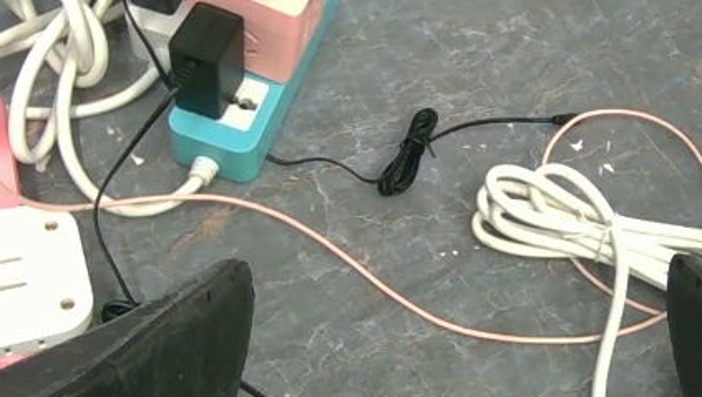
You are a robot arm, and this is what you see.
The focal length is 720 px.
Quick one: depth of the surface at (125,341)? 105mm
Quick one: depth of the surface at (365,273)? 400mm
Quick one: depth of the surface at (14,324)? 326mm
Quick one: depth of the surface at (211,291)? 131mm
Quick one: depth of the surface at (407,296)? 396mm
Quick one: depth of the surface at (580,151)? 453mm
